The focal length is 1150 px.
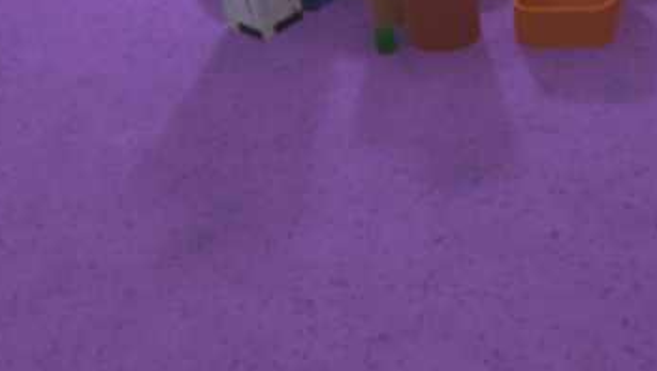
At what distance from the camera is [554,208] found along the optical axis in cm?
108.2

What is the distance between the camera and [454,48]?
133.3 cm

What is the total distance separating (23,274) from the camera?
1119 millimetres

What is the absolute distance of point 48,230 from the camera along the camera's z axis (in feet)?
3.84

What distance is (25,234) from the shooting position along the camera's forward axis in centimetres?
117.2
